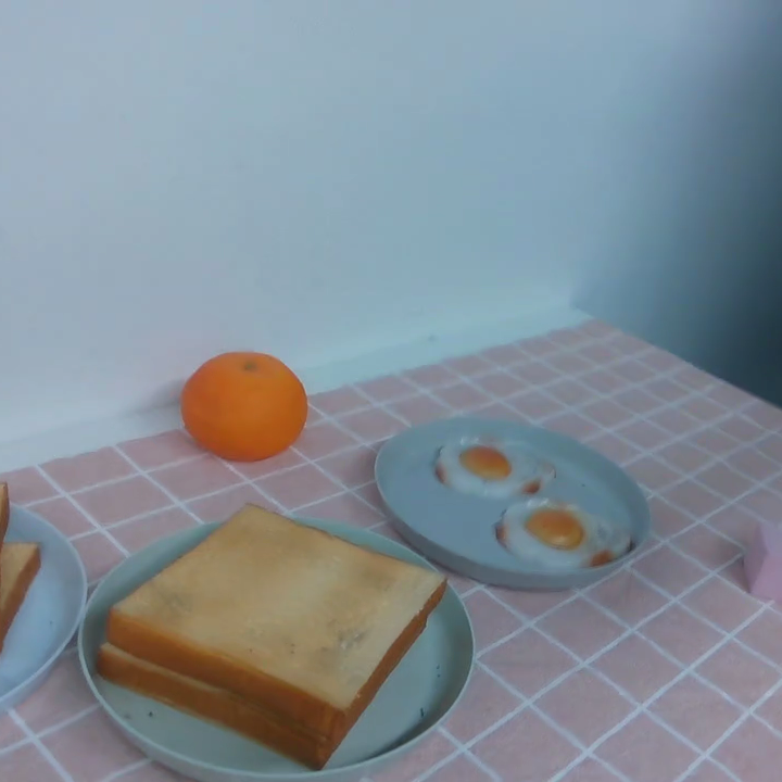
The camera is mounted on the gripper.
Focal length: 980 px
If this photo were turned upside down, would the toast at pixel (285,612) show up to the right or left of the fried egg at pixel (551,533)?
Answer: right
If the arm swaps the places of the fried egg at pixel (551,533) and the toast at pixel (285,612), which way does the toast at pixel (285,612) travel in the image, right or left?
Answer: right
